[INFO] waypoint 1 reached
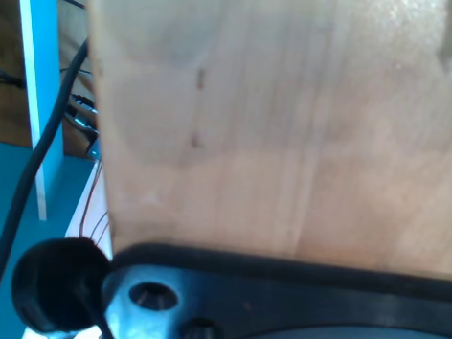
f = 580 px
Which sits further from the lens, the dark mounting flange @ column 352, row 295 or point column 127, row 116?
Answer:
dark mounting flange @ column 352, row 295
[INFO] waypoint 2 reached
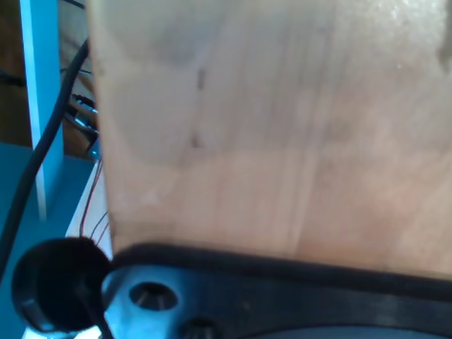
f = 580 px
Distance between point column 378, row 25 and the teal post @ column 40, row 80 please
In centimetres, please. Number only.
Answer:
88.8
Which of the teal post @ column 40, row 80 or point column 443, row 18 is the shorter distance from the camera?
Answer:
point column 443, row 18
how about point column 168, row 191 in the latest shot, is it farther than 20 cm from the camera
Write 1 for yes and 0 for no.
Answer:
0
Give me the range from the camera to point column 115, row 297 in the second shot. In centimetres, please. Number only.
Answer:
14.2
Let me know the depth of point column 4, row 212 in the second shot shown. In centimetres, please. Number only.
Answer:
105.4
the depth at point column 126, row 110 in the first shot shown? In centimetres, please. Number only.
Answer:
11.1
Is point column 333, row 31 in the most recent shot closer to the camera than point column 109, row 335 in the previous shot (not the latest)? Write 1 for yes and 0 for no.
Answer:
1
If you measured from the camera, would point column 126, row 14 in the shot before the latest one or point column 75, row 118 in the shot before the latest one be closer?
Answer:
point column 126, row 14 in the shot before the latest one
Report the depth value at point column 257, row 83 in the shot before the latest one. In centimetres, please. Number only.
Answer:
10.4
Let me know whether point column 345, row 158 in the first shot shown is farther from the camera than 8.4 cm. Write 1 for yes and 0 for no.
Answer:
1
